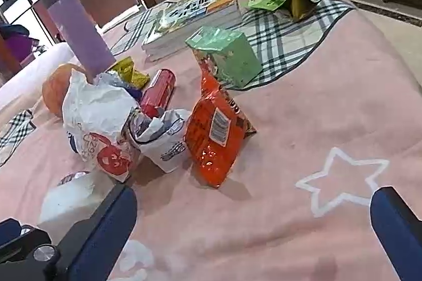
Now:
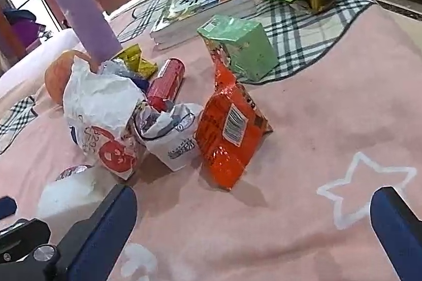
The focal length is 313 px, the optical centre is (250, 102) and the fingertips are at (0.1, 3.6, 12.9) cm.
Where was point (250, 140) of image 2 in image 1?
[234, 140]
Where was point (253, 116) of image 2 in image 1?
[235, 118]
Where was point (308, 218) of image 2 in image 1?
[288, 209]
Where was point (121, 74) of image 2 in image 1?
[115, 85]
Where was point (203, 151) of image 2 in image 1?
[192, 152]
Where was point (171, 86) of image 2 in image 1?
[162, 95]
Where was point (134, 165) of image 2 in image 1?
[130, 168]
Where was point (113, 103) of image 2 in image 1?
[109, 111]
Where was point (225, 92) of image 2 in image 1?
[210, 97]
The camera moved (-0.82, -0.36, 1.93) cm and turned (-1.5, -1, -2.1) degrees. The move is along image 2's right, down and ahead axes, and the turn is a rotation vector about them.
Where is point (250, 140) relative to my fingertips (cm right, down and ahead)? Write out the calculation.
In image 1: (234, 140)
Lens distortion: small
Without the rotation = (234, 140) rotated by (1.5, 1, 2.1) degrees = (238, 131)
Parallax in x = 238 - 250 = -12 px
Pixels from centre = 238 - 250 = -12 px
Depth = (focal length * move right - pixels from centre * move ahead) / parallax = (313 * (-0.82) - (-12) * 1.93) / (-12) = (-256.66 - (-23.16)) / (-12) = -233.5 / (-12) = 19.5 cm
Right of the camera = (x - centre x) * depth / focal length = (250 - 250) * 19.5 / 313 = 0.0 cm
Down from the camera = (y - centre y) * depth / focal length = (140 - 102) * 19.5 / 313 = 2.4 cm
From the fingertips = (right, down, depth) - fingertips = (0.0, 2.4, 19.5) - (0.1, 3.6, 12.9) = (-0.1, -1.2, 6.6) cm
Is that point where the fingertips would close? no
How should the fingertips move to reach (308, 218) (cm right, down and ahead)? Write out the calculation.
In image 1: (288, 209)
Lens distortion: small
Without the rotation = (288, 209) rotated by (1.5, 1, 2.1) degrees = (289, 202)
Parallax in x = 289 - 308 = -19 px
Pixels from centre = 289 - 250 = 39 px
Depth = (focal length * move right - pixels from centre * move ahead) / parallax = (313 * (-0.82) - 39 * 1.93) / (-19) = (-256.66 - 75.27) / (-19) = -331.93 / (-19) = 17.5 cm
Right of the camera ≈ 3.4 cm
Down from the camera ≈ 6.9 cm
From the fingertips = (right, down, depth) - fingertips = (3.4, 6.9, 17.5) - (0.1, 3.6, 12.9) = (3.3, 3.3, 4.6) cm
Is that point where the fingertips would close? no
